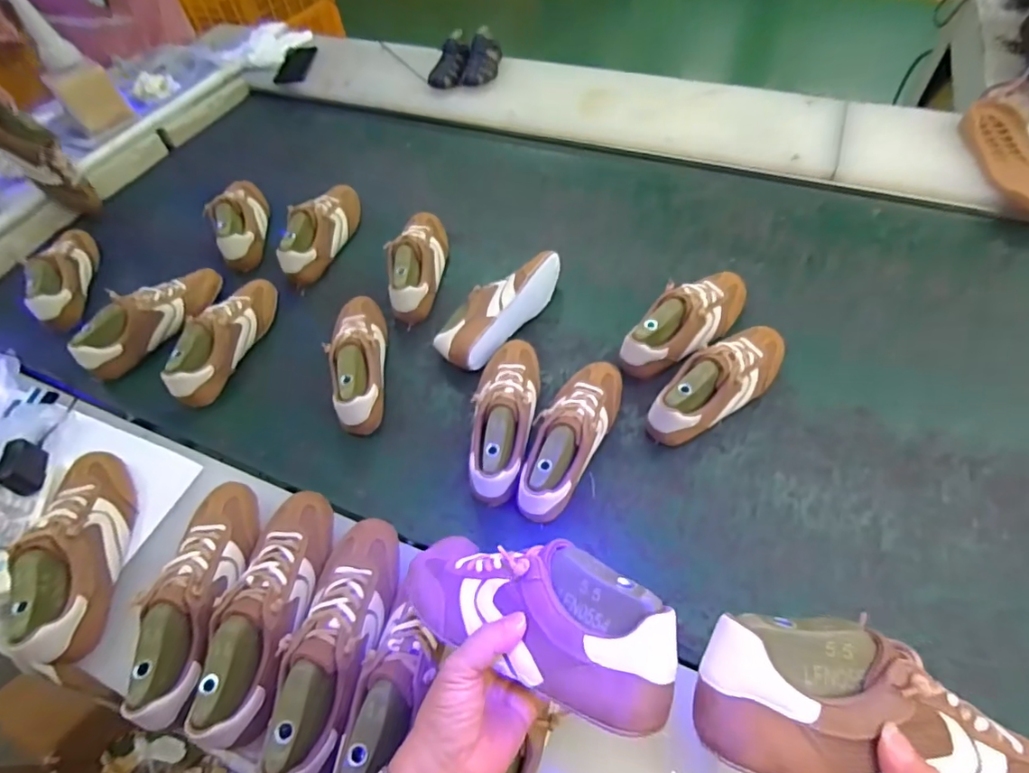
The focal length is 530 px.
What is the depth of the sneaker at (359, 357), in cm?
76.5
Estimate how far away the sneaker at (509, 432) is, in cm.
69.0
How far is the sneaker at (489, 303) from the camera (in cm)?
80.0
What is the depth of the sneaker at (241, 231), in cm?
97.0
